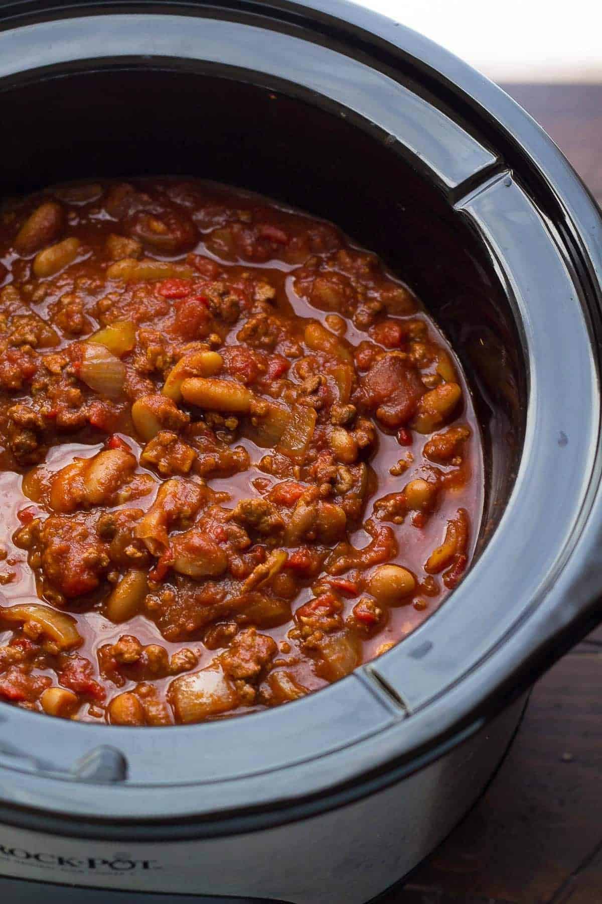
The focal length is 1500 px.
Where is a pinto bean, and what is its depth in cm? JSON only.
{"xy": [217, 395], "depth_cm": 39.6}
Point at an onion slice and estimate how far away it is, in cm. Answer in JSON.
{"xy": [102, 370], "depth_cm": 40.5}
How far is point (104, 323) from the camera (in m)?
0.419
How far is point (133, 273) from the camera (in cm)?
42.7
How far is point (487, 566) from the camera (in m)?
0.327
